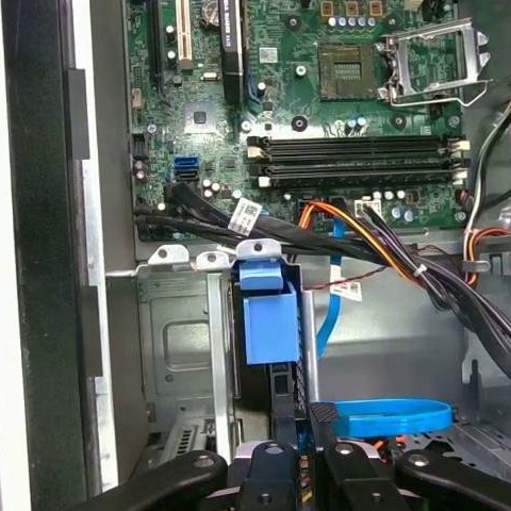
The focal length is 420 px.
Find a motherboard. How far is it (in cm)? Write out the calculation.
Pixel: (261, 105)
Edge pixels: (130, 114), (460, 114)
Size in pixels = 460 − 130 = 330 px
Physical size ≈ 24.2 cm
Distance = focal length × physical size ÷ size in pixels = 420 × 24.2 ÷ 330 = 30.8 cm
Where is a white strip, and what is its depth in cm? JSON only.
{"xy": [81, 32], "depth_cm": 14.8}
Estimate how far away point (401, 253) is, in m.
0.256
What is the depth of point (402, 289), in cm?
33.1
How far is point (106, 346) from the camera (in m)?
0.148
